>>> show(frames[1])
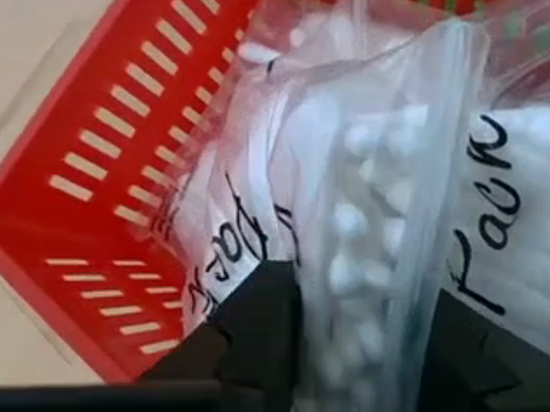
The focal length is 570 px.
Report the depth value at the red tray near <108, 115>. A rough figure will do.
148 mm
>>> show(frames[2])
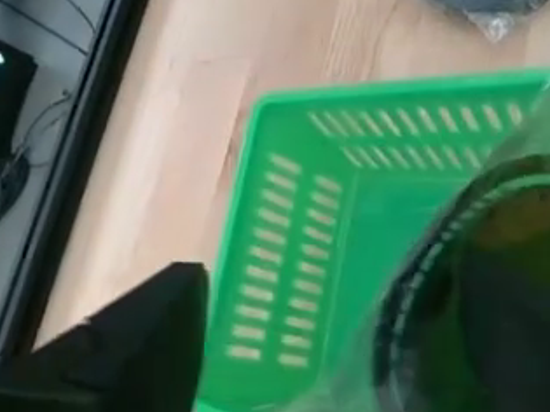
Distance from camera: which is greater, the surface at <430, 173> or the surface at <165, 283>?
The surface at <430, 173>
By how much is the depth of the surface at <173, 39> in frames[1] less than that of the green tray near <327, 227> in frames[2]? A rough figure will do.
78 mm
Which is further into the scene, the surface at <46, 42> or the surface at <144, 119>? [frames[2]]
The surface at <46, 42>
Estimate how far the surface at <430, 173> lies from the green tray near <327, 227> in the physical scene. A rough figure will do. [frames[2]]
45 mm
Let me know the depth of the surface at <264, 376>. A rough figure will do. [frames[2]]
201 mm
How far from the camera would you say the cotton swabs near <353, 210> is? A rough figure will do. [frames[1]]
84 mm
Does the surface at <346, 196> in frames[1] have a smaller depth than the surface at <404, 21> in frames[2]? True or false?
True
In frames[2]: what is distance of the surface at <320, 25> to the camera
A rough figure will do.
277 mm
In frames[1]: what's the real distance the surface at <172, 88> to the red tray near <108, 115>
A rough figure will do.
19 mm
